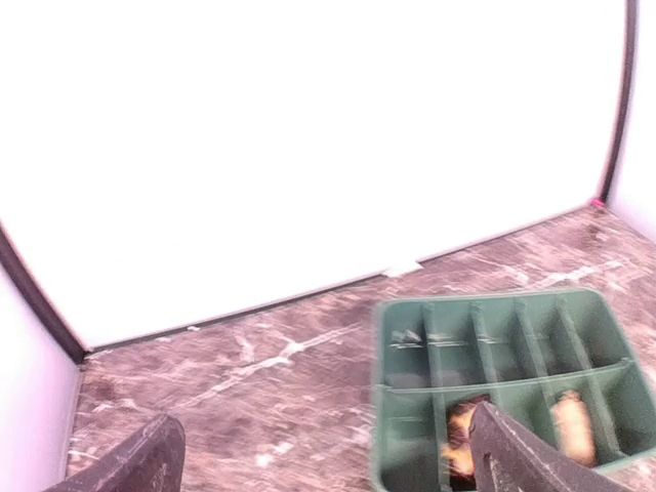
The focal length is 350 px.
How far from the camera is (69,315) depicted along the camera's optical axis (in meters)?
0.484

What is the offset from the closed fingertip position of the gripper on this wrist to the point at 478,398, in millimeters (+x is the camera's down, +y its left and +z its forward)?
(103, -161, 225)

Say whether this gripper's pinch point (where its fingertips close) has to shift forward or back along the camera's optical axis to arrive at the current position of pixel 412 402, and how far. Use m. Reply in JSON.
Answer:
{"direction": "forward", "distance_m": 0.242}

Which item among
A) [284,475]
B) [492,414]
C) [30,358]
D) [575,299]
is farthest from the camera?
[30,358]

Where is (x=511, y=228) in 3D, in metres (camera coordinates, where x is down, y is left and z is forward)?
(-0.039, -0.386, 0.636)

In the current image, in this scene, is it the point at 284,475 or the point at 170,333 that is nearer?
the point at 284,475

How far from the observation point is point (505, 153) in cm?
53.9

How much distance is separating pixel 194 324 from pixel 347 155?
0.353 m

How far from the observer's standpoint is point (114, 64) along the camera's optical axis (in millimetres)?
328

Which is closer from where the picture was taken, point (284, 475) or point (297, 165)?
point (284, 475)

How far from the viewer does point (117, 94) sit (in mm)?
349

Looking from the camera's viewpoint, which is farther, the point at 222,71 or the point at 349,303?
the point at 349,303

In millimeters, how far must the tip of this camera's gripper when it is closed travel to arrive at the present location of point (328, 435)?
314

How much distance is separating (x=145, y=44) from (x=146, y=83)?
0.048m

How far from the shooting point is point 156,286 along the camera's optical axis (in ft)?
1.643

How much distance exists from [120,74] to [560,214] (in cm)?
85.4

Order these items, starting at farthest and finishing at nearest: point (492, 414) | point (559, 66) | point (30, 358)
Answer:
point (559, 66) > point (30, 358) > point (492, 414)

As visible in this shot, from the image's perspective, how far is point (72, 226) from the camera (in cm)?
41.4

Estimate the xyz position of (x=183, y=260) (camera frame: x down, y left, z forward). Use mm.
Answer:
(19, 199, 491)

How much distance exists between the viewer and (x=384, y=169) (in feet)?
1.635

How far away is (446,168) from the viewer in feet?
1.718

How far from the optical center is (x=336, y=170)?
480mm

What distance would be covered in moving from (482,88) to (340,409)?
498mm

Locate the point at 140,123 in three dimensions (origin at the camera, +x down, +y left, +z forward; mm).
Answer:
(-152, 219, 377)

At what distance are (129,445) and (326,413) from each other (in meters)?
0.356

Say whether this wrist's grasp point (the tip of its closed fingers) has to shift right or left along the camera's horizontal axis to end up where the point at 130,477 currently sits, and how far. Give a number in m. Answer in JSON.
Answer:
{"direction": "left", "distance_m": 0.044}

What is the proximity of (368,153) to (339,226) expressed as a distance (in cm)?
11.8
